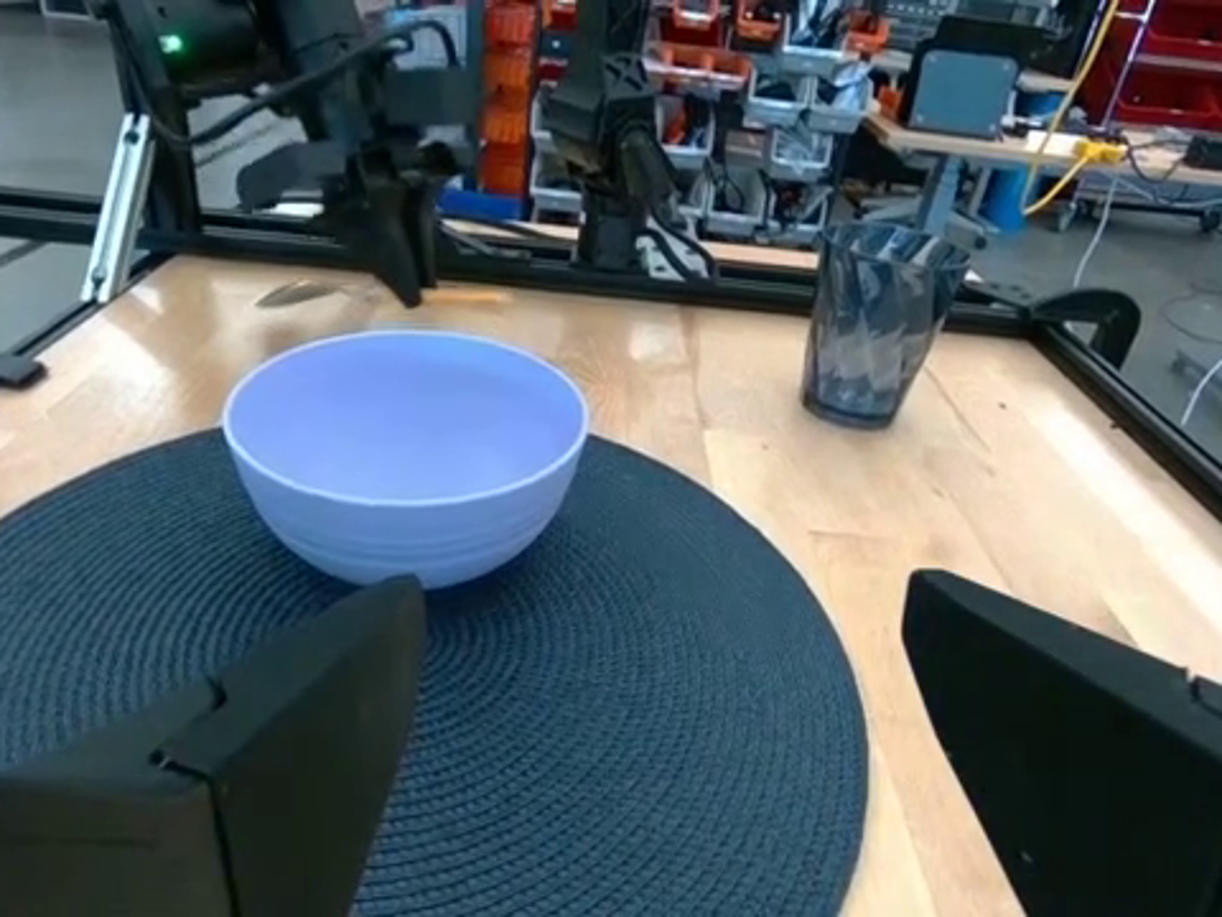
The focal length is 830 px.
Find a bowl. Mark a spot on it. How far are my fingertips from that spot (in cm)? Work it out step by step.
Where the fingertips would meet: pixel (661, 605), depth ≈ 10.9 cm
Bowl: pixel (406, 431), depth ≈ 40.8 cm
Forward = object depth - fingertip depth = 40.8 - 10.9 = 29.9 cm
Right of the fingertips ≈ -9.7 cm
Down from the fingertips ≈ -3.5 cm
Straight-line distance = √(forward² + right² + down²) = √(29.9² + (-9.7)² + (-3.5)²) = 31.6 cm
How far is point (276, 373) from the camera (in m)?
0.367
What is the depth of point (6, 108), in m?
3.642
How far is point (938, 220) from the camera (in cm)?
246.3
